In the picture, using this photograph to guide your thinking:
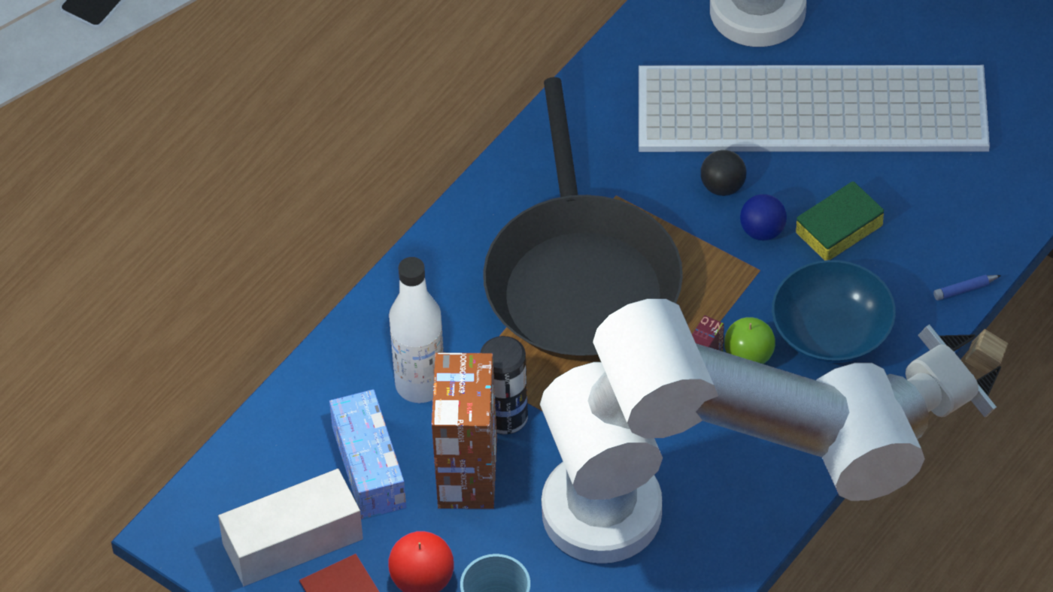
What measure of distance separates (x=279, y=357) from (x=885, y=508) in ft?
2.882

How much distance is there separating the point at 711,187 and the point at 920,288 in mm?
285

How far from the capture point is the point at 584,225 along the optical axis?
184.12 inches

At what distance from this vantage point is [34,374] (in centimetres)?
537.3

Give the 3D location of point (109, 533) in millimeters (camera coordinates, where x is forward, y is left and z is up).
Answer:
(5214, 569, -325)

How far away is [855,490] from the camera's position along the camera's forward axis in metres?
4.279

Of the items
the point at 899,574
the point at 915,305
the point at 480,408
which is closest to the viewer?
the point at 480,408

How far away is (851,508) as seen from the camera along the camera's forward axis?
5212mm

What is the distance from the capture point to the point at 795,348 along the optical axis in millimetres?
4529

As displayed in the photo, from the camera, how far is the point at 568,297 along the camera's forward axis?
462.4 cm

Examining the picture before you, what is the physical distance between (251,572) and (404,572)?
0.182 meters

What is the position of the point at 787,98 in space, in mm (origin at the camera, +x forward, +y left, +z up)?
(4782, -326, 247)

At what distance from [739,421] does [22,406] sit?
1.450m

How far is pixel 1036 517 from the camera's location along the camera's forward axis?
5197 mm

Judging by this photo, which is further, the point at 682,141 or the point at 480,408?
the point at 682,141

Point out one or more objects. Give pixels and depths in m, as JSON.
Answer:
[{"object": "box", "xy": [368, 454], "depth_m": 4.432}, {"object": "bowl", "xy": [833, 311], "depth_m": 4.604}]

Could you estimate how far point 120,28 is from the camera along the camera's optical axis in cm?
573.3

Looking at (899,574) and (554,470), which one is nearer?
(554,470)
